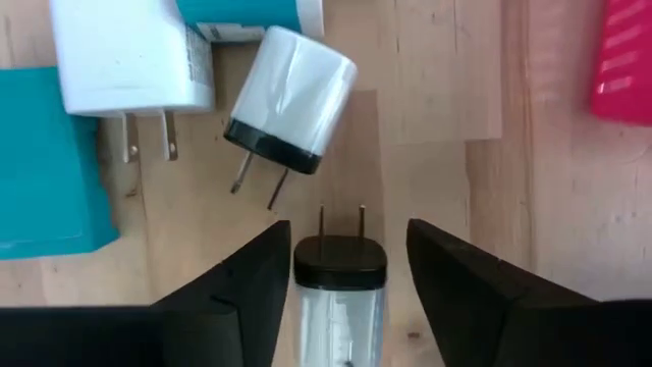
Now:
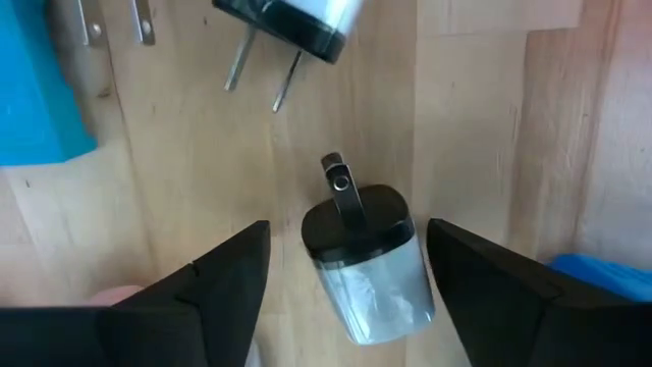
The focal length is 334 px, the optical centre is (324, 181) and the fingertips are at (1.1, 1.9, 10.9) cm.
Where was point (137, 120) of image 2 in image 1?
[156, 215]
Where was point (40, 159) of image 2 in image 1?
[70, 250]
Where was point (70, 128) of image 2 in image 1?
[102, 224]
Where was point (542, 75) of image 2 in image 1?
[482, 173]
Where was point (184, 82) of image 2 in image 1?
[198, 185]
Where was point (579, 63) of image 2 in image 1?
[509, 164]
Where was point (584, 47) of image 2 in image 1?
[510, 151]
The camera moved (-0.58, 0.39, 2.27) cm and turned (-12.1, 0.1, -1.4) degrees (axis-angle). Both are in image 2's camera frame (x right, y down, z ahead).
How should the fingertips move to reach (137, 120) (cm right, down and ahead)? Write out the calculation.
Match in image 1: (156, 215)
Lens distortion: small
Corrected for the turn = (156, 215) rotated by (12.1, -0.1, 1.4) degrees = (155, 140)
Disparity in y = 140 - 120 = 20 px
Pixels from centre = 140 - 181 = -41 px
Depth = (focal length * move down - pixels from centre * move ahead) / disparity = (334 * 0.39 - (-41) * 2.27) / 20 = (130.26 - (-93.07)) / 20 = 223.33 / 20 = 11.2 cm
Right of the camera = (x - centre x) * depth / focal length = (137 - 324) * 11.2 / 334 = -6.3 cm
Down from the camera = (y - centre y) * depth / focal length = (120 - 181) * 11.2 / 334 = -2.0 cm
Offset = (right, down, depth) - fingertips = (-6.3, -2.0, 11.2) - (1.1, 1.9, 10.9) = (-7.4, -3.9, 0.3) cm
Between the fingers? no
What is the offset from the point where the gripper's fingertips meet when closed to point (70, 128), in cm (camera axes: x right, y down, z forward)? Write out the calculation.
Match in image 1: (102, 224)
Lens distortion: small
Corrected for the turn = (102, 224) rotated by (12.1, -0.1, 1.4) degrees = (102, 148)
Disparity in x = 102 - 70 = 32 px
Pixels from centre = 102 - 324 = -222 px
Depth = (focal length * move right - pixels from centre * move ahead) / disparity = (334 * (-0.58) - (-222) * 2.27) / 32 = (-193.72 - (-503.94)) / 32 = 310.22 / 32 = 9.7 cm
Right of the camera = (x - centre x) * depth / focal length = (70 - 324) * 9.7 / 334 = -7.4 cm
Down from the camera = (y - centre y) * depth / focal length = (128 - 181) * 9.7 / 334 = -1.5 cm
Offset = (right, down, depth) - fingertips = (-7.4, -1.5, 9.7) - (1.1, 1.9, 10.9) = (-8.5, -3.4, -1.2) cm
Between the fingers? no
